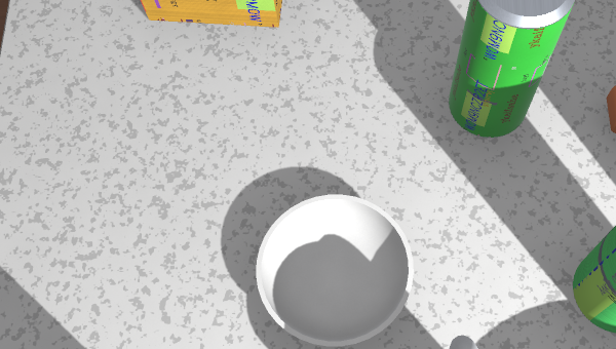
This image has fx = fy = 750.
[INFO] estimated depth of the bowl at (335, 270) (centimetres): 46.3
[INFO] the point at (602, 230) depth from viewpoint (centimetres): 46.5
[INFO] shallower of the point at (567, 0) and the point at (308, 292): point at (567, 0)
